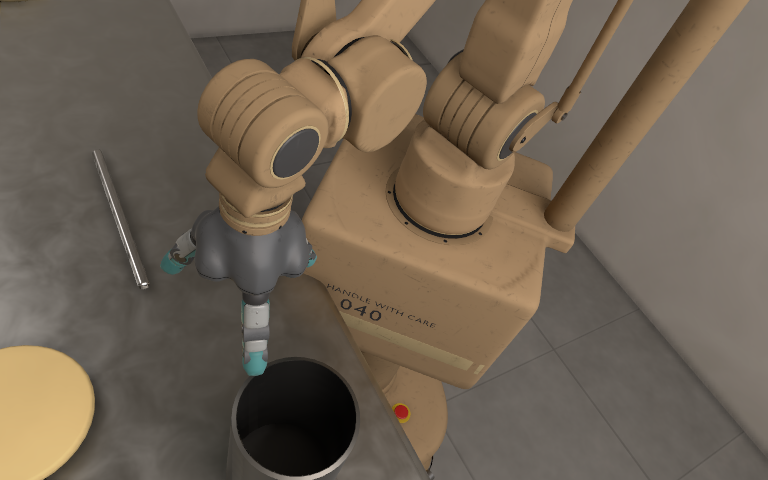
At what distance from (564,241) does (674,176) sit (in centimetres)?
118.9

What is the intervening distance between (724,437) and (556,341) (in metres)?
0.600

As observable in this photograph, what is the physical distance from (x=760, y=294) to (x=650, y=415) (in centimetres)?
49.7

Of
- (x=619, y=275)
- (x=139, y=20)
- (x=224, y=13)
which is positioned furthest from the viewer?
(x=224, y=13)

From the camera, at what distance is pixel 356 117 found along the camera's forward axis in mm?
437

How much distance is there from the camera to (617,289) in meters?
2.124

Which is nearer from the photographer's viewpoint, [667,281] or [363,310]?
[363,310]

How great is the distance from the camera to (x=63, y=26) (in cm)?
109.8

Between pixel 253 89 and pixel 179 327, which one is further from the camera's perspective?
pixel 179 327

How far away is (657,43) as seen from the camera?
178.5cm

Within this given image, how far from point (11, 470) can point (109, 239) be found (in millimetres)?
333

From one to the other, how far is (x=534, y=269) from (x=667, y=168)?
4.193 ft

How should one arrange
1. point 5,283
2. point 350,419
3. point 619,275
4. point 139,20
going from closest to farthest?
1. point 350,419
2. point 5,283
3. point 139,20
4. point 619,275

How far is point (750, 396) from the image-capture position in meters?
1.811

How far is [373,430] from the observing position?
745mm

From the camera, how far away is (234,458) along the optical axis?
0.551 metres

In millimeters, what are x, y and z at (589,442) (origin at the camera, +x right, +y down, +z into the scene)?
(614, 605, 1695)

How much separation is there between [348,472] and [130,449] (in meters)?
0.259

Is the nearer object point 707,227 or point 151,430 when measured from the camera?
point 151,430

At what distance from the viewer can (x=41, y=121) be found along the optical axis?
0.936 metres

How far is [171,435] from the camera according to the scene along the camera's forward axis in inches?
26.80

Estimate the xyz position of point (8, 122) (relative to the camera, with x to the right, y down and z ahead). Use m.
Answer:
(-0.608, -0.190, 0.918)

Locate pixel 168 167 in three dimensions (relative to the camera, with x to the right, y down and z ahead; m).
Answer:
(-0.358, -0.120, 0.941)
